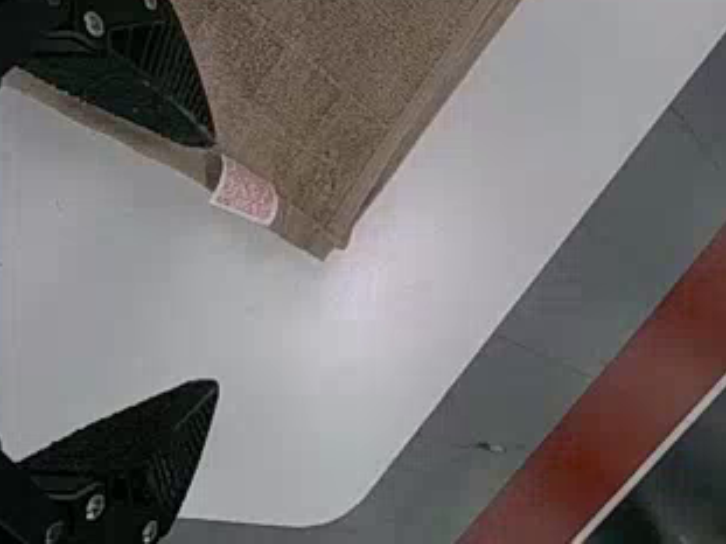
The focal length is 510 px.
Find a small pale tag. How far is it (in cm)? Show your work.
Position in the image: (243, 197)
Edge pixels: (238, 213), (254, 174)
Size in pixels = sqrt((254 - 238)^2 + (213 - 174)^2) = 42 px
Real size: about 1.8 cm
Depth = focal length * real size / size in pixels = 510 * 1.8 / 42 = 21.9 cm
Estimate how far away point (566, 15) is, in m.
0.26
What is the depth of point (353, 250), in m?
0.28
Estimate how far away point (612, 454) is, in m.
2.29
